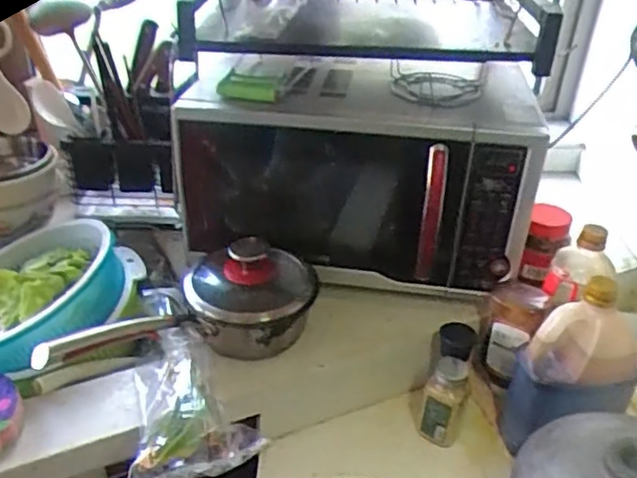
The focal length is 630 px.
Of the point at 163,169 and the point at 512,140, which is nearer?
the point at 512,140

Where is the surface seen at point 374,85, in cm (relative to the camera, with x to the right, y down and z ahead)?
(8.4, -23.2, 96.3)

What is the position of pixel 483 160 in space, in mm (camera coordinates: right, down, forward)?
(208, -99, 812)

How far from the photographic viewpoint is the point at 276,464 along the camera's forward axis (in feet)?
2.669

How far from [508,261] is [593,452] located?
35.2 centimetres

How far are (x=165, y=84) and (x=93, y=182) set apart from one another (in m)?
0.203

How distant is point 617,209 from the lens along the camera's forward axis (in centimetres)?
126.9

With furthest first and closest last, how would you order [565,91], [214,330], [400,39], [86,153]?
[565,91]
[86,153]
[400,39]
[214,330]

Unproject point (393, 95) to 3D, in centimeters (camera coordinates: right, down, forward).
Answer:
(10.6, -20.2, 89.8)

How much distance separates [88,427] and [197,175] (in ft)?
1.861

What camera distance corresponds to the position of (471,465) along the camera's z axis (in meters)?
0.824

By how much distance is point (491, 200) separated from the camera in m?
0.832

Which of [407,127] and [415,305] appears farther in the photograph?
[415,305]

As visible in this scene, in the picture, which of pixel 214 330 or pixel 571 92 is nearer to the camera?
pixel 214 330

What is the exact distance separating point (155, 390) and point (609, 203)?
956 mm

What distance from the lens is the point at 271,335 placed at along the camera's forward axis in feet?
2.595

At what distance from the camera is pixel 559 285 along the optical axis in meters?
0.878

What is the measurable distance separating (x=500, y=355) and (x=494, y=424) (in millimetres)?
98

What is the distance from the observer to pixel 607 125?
50.73 inches

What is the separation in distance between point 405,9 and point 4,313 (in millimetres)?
679

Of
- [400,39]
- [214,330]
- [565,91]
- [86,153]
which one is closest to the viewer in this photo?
[214,330]

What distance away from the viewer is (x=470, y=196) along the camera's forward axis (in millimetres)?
839

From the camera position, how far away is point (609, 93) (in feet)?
3.977
